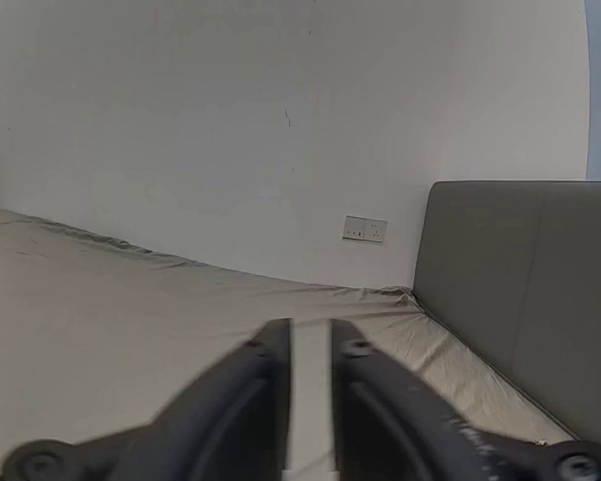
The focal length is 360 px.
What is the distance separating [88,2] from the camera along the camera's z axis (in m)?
1.24

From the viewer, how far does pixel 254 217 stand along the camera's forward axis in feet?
4.77

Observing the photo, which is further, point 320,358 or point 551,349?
point 320,358

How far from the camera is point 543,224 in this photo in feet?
2.29

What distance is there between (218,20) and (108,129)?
2.217 feet

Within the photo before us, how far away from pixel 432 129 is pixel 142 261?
1317 mm

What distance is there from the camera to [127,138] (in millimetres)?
1369

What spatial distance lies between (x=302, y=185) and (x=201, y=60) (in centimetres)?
68.7

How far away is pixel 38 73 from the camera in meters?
1.29

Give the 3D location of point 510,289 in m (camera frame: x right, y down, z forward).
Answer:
(0.524, 0.144, 0.802)

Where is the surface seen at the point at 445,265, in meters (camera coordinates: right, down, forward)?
(0.504, 0.099, 1.192)

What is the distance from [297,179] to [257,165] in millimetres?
174

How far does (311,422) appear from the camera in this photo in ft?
1.95

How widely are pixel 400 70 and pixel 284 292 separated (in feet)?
3.43

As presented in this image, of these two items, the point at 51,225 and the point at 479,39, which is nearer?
the point at 479,39

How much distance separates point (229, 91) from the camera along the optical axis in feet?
4.46

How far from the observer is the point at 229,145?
4.586ft

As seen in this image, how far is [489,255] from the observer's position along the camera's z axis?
36.29 inches

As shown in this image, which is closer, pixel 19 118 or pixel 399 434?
pixel 399 434

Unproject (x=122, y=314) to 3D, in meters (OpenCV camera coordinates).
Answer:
(-0.453, 0.206, 0.848)

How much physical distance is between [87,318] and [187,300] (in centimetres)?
33.5

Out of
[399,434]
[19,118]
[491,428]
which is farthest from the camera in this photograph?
[19,118]

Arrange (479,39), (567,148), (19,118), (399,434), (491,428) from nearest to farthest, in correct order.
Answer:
(399,434) < (491,428) < (567,148) < (479,39) < (19,118)
